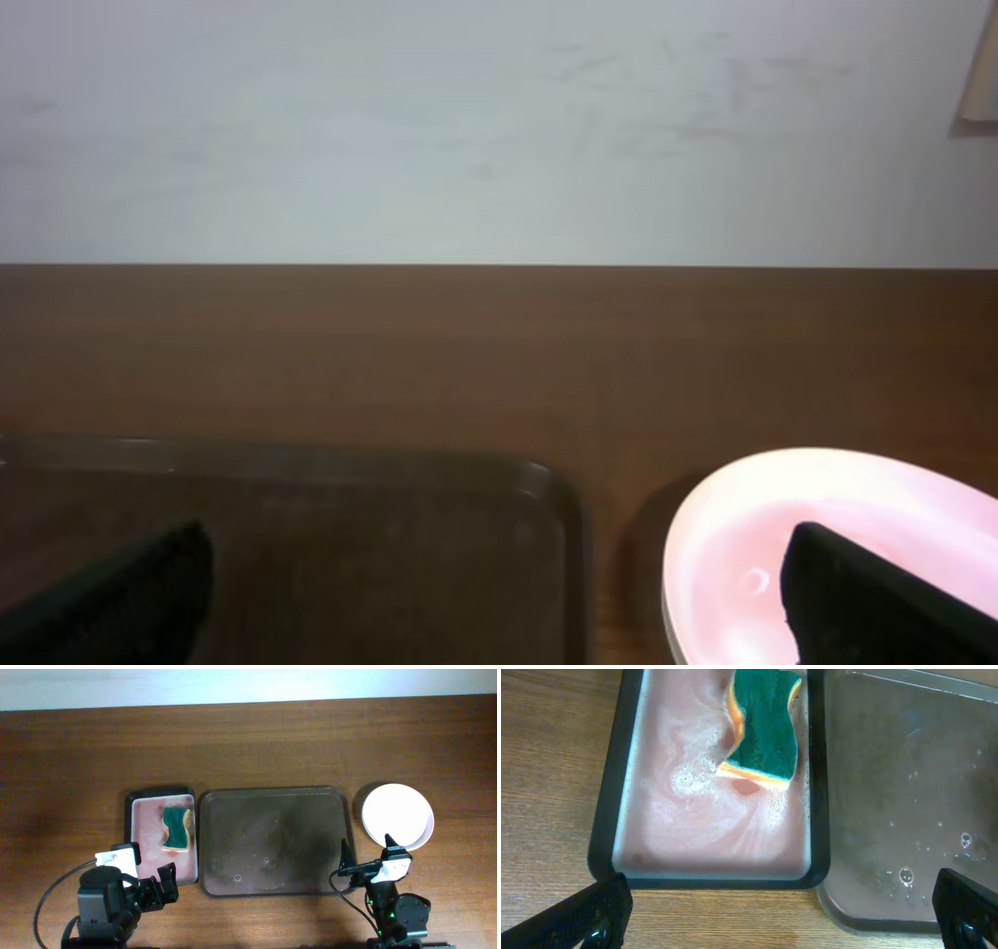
The gap from the gripper tips to the black basin @ (608, 812) is around 0.21m.
Moving straight along its axis, the tool tip reaches the level of the sponge @ (763, 723) after 0.21m.
Compared with the fingertips, the sponge @ (763, 723) sits off to the side by 0.02m to the left.
